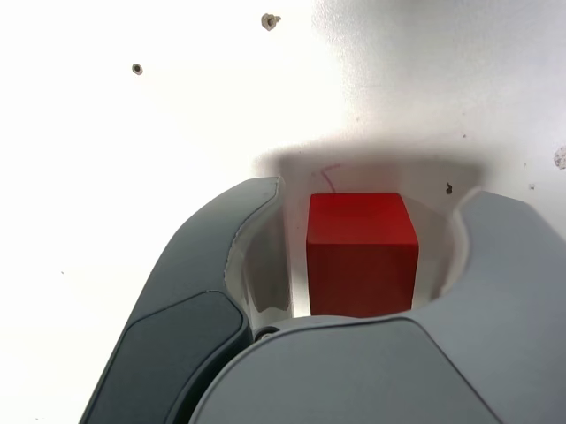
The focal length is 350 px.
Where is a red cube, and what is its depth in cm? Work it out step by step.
Position in the image: (363, 245)
Edges: (307, 255), (417, 255)
Span in the image = 417 − 307 = 110 px
Actual span ≈ 3.8 cm
Depth = focal length × actual span / span in the image = 350 × 3.8 / 110 = 12.1 cm
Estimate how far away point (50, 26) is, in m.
0.136
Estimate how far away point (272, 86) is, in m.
0.137
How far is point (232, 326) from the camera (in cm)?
6.7
